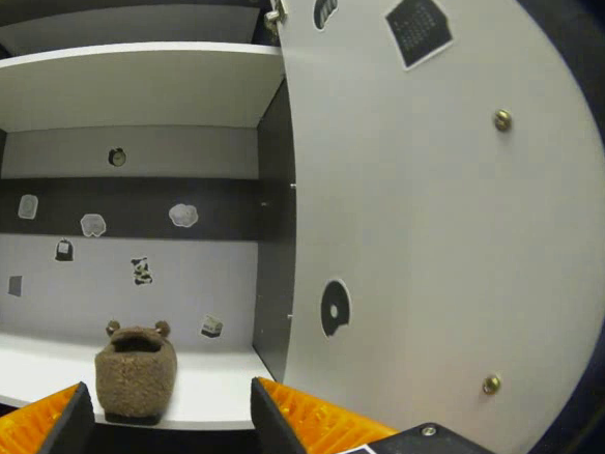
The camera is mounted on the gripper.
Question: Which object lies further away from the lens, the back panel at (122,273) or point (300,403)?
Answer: back panel at (122,273)

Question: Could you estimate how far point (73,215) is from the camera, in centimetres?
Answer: 47.5

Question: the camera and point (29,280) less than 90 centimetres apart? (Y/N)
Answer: Y

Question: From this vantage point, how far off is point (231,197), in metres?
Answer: 0.573

